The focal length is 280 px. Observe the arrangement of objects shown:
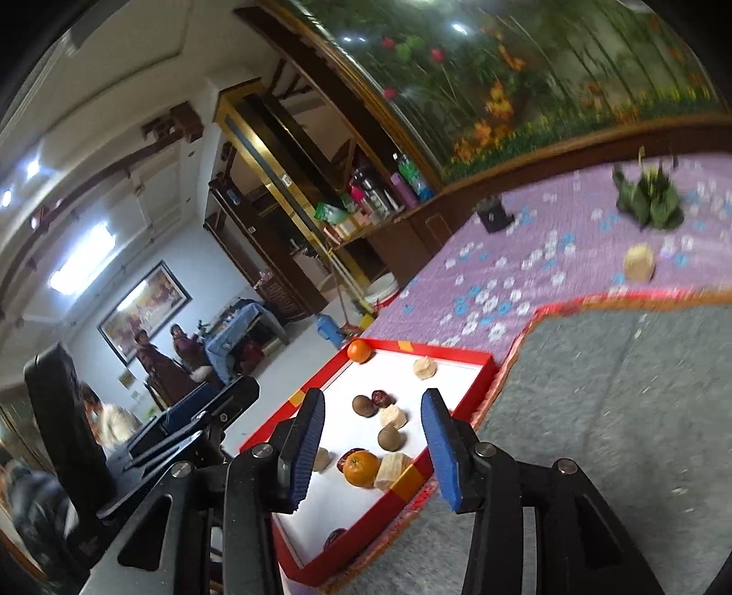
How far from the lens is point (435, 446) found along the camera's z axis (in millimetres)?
90

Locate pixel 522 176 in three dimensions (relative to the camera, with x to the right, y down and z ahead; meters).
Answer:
(0.718, -0.700, 1.042)

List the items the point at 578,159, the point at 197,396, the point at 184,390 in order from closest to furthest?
the point at 197,396 → the point at 578,159 → the point at 184,390

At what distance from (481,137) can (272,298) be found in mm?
3971

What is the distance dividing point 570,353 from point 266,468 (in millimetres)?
240

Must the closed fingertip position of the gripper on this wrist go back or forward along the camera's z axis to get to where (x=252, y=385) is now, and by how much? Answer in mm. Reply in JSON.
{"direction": "forward", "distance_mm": 40}

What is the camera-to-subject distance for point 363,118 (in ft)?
4.626

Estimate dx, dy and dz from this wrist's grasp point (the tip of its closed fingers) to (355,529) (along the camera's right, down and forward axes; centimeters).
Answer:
(-1.0, 10.9, 3.5)

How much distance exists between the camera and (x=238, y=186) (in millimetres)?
3604

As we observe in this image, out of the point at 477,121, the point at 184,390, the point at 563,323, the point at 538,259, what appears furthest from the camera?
the point at 184,390

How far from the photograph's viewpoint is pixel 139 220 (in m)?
2.949

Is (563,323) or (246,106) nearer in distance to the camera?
(563,323)

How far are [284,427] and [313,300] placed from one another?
4058mm

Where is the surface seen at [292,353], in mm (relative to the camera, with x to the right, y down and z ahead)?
(-918, 326, 3320)

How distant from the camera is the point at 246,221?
3.498 meters

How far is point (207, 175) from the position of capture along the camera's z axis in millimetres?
3057

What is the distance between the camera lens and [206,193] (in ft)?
11.437

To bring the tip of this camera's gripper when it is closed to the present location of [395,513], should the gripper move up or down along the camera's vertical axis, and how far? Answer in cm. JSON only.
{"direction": "down", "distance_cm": 10.6}

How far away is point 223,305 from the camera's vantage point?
4.744 metres

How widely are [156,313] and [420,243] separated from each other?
4792mm

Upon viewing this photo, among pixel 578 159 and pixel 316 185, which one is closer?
pixel 578 159

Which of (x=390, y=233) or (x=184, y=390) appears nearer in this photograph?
(x=390, y=233)

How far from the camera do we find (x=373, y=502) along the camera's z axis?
205 millimetres

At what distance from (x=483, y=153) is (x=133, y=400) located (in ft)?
17.953

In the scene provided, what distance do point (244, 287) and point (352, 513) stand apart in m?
5.373

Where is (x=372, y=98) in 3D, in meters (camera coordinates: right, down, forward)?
(0.022, -1.255, 1.185)

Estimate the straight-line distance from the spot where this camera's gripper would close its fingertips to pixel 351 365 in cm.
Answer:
30.9
